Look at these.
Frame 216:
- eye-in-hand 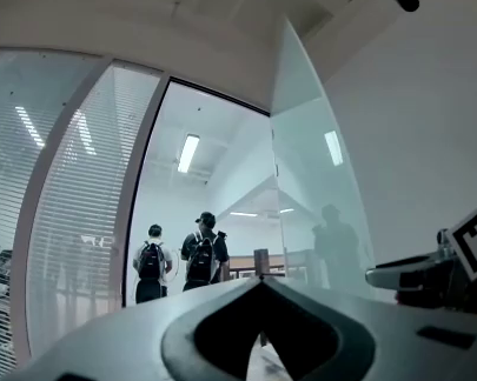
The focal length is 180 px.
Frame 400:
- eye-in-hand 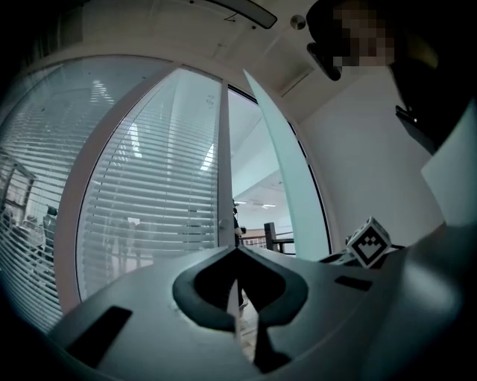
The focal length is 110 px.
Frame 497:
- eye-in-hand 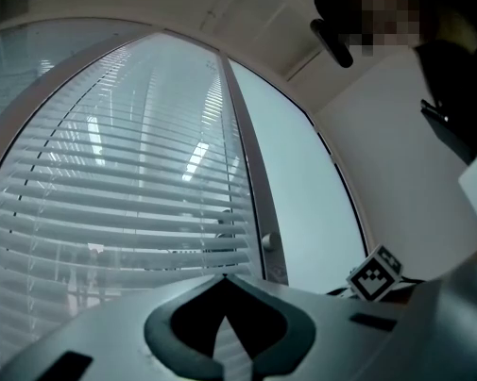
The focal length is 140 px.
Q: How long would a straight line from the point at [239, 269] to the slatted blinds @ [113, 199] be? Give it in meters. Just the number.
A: 0.19
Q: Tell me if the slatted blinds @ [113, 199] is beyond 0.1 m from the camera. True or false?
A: True.
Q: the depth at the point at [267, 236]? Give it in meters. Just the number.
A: 0.21
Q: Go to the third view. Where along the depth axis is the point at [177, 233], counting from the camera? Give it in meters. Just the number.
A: 0.16
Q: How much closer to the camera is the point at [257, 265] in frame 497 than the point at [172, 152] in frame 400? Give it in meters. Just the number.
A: 0.14
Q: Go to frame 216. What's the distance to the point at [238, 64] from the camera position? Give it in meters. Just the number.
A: 1.52
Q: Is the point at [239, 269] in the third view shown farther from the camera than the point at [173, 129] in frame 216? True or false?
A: False.
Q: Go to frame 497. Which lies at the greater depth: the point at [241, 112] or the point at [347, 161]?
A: point at [347, 161]
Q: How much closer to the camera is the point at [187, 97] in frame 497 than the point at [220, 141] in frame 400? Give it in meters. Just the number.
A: 0.15
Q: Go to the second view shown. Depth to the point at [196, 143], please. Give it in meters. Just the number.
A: 0.40
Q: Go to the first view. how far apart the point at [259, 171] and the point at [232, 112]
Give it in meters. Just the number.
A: 1.27
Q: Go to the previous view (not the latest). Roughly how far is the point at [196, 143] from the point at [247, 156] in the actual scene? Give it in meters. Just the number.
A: 2.60
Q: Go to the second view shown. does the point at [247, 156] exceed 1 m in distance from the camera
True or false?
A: True.
